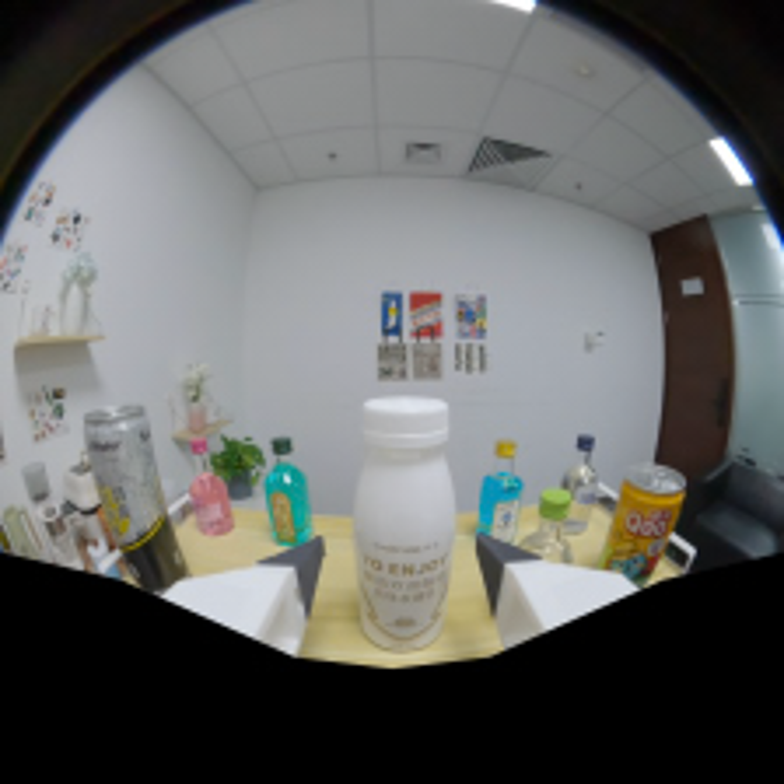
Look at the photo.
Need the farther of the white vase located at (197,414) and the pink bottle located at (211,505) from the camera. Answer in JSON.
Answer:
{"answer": "white vase"}
